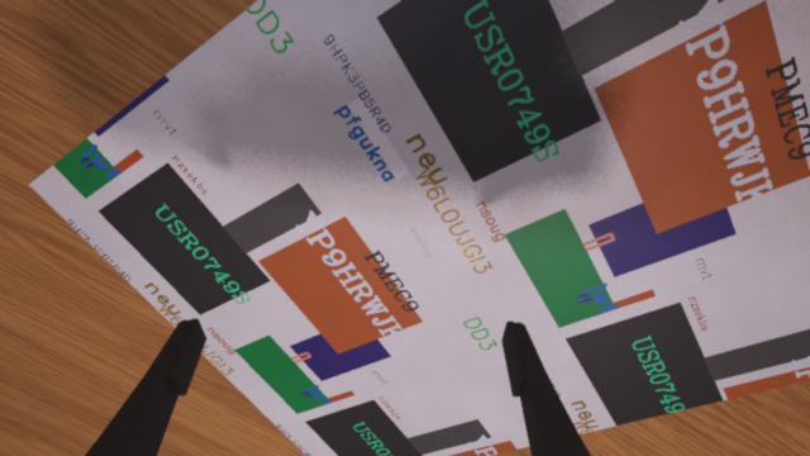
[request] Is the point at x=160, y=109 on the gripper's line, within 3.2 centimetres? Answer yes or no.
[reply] No.
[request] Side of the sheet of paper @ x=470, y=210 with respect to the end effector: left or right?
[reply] Right.
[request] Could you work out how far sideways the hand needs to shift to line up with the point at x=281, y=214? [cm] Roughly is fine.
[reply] 3 centimetres left.
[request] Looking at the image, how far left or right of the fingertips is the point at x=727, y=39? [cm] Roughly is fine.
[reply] 10 centimetres right.
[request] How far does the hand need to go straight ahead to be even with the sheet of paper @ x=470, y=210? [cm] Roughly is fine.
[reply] 5 centimetres.
